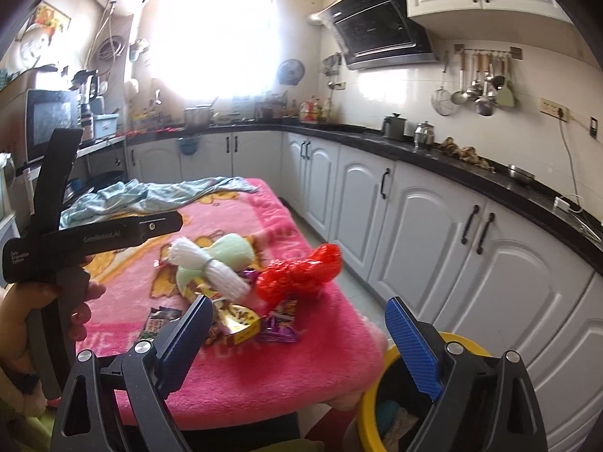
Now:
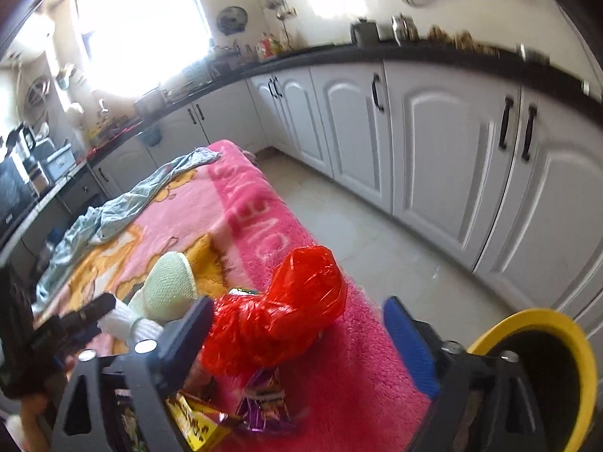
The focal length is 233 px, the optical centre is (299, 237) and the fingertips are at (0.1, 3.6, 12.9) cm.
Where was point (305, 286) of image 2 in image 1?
[327, 257]
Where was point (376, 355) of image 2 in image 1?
[346, 313]
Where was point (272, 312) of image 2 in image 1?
[311, 262]
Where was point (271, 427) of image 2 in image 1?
[283, 334]
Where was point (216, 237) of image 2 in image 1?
[258, 239]
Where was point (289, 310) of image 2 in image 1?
[320, 262]
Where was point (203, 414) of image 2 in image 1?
[251, 311]
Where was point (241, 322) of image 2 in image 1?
[292, 266]
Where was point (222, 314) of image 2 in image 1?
[281, 262]
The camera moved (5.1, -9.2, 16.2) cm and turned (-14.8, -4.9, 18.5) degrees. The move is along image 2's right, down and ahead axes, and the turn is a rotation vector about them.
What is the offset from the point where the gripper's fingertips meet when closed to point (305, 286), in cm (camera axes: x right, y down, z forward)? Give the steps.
Match in image 1: (327, 257)
Lens distortion: small
Without the rotation = (327, 257) rotated by (14.8, 4.9, -18.5) degrees = (343, 184)
Disparity in y = 184 − 286 = -102 px
Pixels from centre = 184 − 237 = -53 px
Depth = (focal length × move down − pixels from centre × move ahead) / disparity = (233 × (-9.2) − (-53) × 16.2) / (-102) = (-2143.6 − (-858.6)) / (-102) = -1285 / (-102) = 12.6 cm
Right of the camera = (x − centre x) × depth / focal length = (305 − 299) × 12.6 / 233 = 0.3 cm
Down from the camera = (y − centre y) × depth / focal length = (286 − 237) × 12.6 / 233 = 2.6 cm
From the fingertips = (right, down, depth) − fingertips = (0.3, 2.6, 12.6) − (0.1, 3.6, 12.9) = (0.2, -1.0, -0.3) cm
Would closing now pinch that exact spot? maybe
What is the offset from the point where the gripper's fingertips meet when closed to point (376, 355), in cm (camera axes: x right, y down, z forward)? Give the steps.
Match in image 1: (346, 313)
Lens distortion: too large to triangulate
Depth ≈ 15.1 cm
Right of the camera ≈ 5.8 cm
Down from the camera ≈ 8.8 cm
From the fingertips = (right, down, depth) − fingertips = (5.8, 8.8, 15.1) − (0.1, 3.6, 12.9) = (5.7, 5.2, 2.2) cm
Would closing now pinch that exact spot? no
